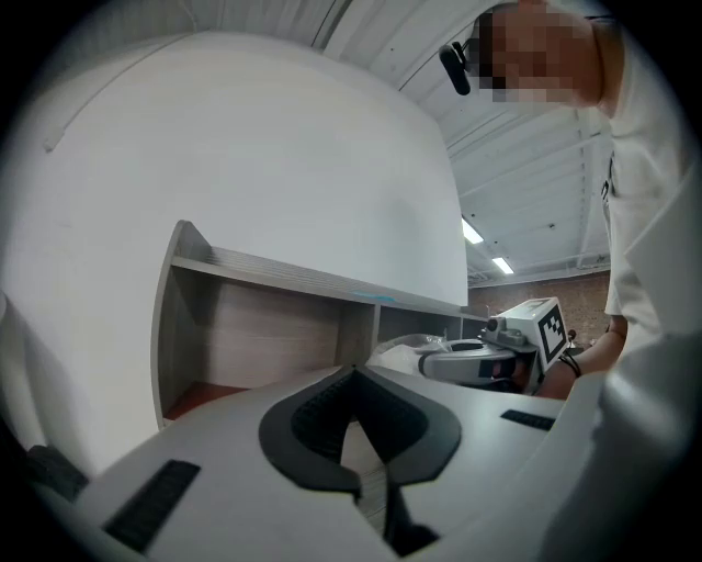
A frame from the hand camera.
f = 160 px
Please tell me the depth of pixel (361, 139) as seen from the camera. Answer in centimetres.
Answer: 51.9 cm
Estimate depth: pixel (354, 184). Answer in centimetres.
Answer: 47.0 cm
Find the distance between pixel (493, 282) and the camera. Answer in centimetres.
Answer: 407.5 cm
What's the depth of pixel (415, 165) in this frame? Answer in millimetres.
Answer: 667 mm
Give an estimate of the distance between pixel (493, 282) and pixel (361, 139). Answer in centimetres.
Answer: 551.4 cm
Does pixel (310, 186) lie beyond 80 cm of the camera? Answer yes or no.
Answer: No
